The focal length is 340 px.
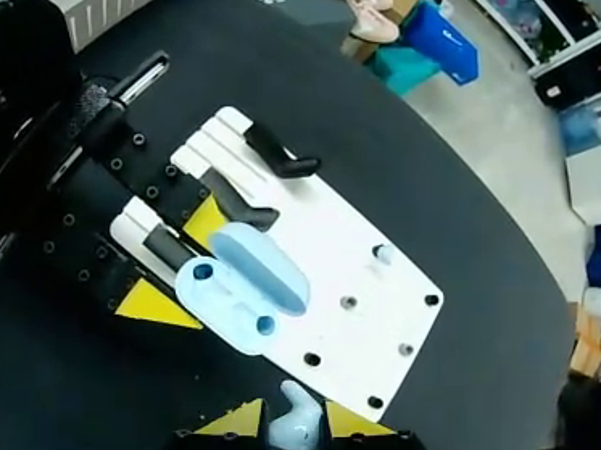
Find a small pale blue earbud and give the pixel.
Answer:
(294,416)

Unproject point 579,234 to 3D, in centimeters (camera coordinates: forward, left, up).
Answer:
(198.3, -214.8, 2.1)

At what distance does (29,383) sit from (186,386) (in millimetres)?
141

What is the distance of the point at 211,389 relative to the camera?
24.7 centimetres

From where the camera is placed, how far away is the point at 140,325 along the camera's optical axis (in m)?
0.240

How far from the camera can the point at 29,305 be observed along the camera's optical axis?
20.9cm

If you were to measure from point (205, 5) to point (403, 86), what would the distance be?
106.3 cm

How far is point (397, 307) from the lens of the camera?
317mm

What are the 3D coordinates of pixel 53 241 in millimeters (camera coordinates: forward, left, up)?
(113, 100, -3)

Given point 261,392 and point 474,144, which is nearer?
point 261,392

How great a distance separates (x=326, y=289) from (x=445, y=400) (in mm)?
202

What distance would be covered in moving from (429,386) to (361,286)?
0.470 ft

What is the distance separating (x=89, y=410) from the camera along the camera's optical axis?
0.206m

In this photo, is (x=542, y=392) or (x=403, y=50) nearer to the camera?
(x=542, y=392)

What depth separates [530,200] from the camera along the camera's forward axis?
1753mm

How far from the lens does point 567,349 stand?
45.1 centimetres

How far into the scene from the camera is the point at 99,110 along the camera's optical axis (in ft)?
0.382

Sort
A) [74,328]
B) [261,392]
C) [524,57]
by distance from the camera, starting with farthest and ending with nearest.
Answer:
[524,57], [261,392], [74,328]
